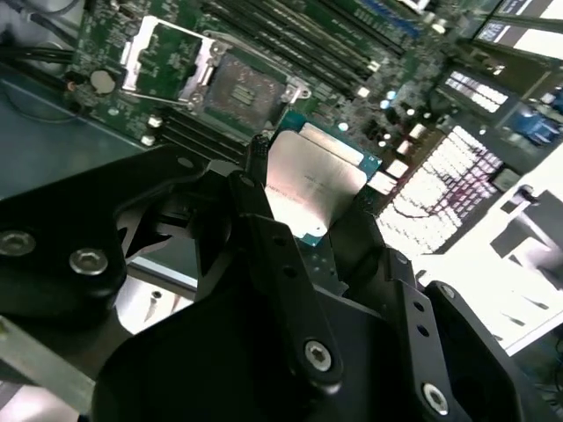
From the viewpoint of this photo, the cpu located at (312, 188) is 148 millimeters away.
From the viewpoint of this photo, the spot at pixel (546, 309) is 483 millimeters away.
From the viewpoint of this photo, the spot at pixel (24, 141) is 262 millimeters away.
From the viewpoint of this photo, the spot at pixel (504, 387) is 81 millimeters away.
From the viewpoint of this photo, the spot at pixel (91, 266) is 62 millimeters away.
